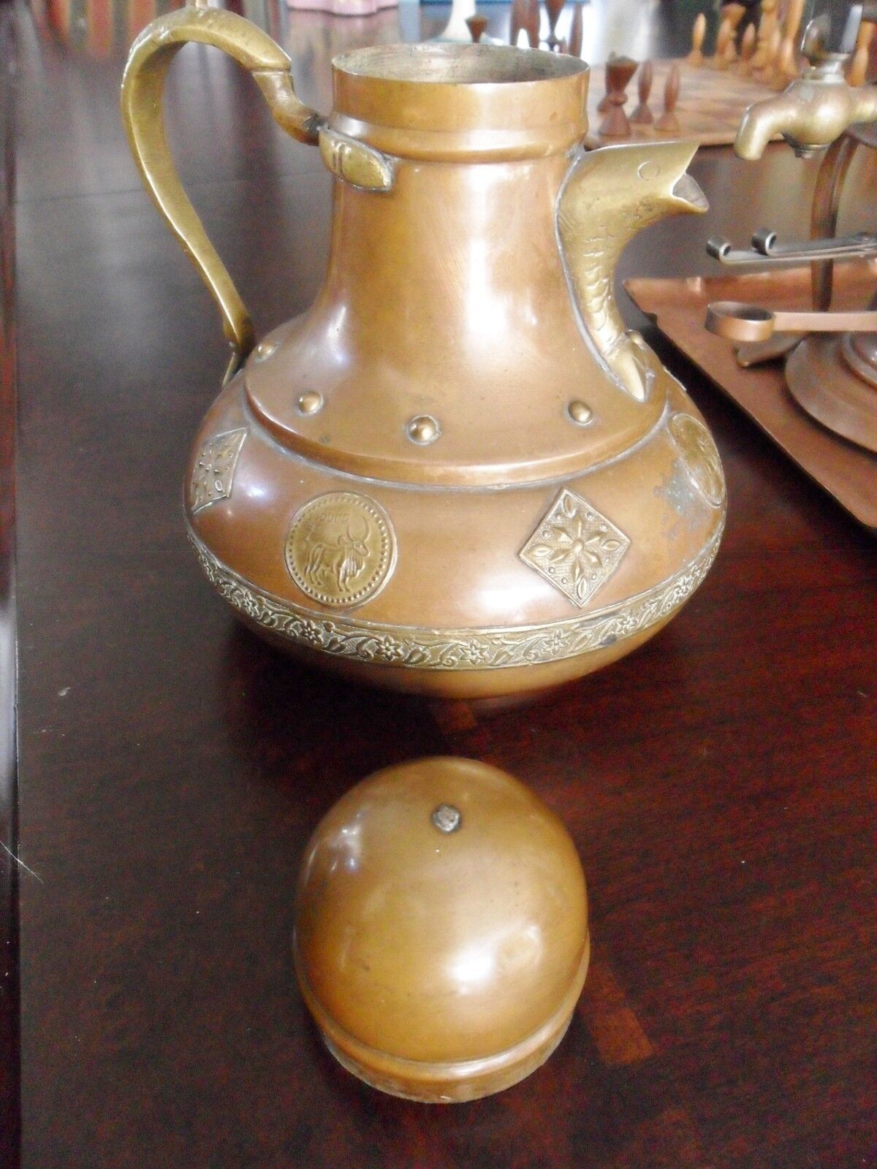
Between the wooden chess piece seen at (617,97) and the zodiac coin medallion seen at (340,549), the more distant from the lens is the wooden chess piece.
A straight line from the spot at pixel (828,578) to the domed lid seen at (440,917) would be 13.4 inches long.
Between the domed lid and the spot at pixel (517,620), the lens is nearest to the domed lid.
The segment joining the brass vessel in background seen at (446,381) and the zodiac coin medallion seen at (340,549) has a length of 3.0 inches.
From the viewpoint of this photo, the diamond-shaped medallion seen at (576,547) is 21.5 inches away.
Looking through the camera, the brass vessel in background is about 21.9 inches away.
